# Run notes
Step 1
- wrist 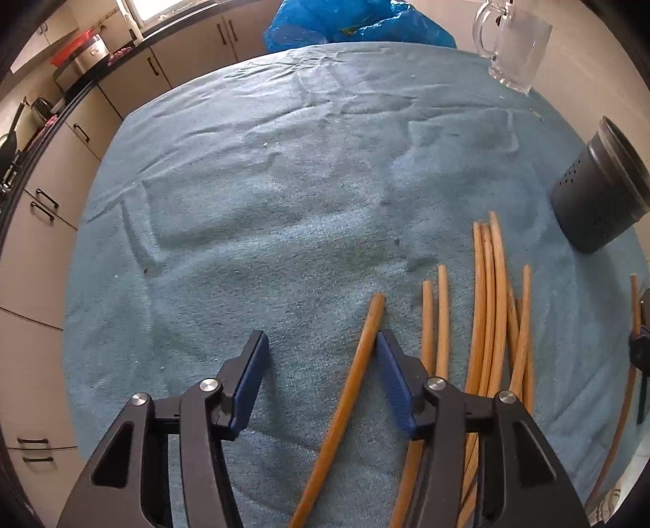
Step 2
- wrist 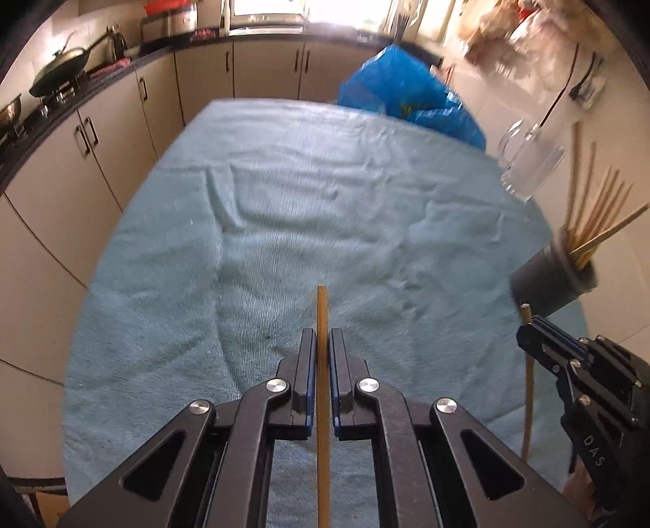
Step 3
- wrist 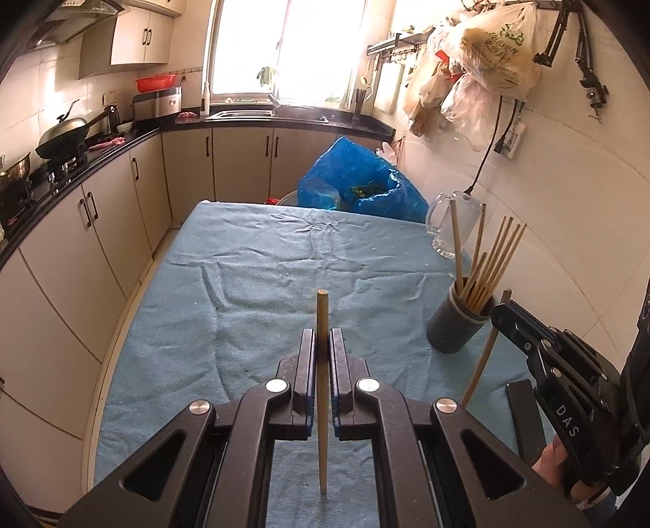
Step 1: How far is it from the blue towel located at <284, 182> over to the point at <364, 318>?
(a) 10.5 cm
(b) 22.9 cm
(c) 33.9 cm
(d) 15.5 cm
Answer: (a)
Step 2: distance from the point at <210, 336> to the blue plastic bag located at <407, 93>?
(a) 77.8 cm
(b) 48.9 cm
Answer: (a)
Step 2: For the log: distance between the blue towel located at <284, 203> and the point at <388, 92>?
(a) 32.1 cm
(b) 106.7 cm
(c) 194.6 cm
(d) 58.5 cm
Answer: (d)
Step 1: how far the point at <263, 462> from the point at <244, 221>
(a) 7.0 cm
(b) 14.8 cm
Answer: (b)
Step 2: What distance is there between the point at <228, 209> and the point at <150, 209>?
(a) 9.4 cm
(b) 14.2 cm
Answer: (a)
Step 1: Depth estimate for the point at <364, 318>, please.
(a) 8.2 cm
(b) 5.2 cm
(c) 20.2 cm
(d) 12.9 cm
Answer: (d)
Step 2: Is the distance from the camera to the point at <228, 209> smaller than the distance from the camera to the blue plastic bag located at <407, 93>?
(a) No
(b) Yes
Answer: (b)
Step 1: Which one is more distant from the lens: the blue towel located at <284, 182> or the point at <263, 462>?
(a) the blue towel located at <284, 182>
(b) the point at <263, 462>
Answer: (a)
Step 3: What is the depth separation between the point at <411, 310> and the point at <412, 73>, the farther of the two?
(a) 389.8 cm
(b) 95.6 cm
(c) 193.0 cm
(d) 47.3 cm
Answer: (d)
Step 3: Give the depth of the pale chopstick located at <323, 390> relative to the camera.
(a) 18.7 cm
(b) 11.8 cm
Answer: (b)
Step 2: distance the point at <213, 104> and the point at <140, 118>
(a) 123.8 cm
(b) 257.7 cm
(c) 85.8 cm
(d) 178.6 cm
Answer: (c)
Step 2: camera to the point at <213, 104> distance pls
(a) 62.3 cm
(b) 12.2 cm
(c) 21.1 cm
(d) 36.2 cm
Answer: (d)
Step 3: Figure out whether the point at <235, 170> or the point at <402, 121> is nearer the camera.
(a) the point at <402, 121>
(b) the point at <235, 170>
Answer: (a)
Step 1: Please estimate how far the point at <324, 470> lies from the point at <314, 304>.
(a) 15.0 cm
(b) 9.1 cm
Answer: (b)
